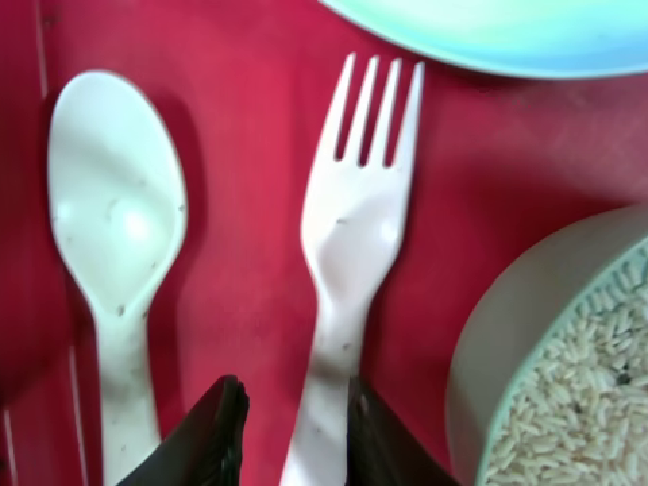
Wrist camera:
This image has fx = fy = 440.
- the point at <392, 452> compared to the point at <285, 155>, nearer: the point at <392, 452>
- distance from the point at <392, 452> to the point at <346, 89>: 3.1 in
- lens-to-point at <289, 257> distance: 4.5 in
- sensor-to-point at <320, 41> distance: 4.2 in
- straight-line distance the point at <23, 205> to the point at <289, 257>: 2.7 in
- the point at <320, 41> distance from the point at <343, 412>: 3.7 in
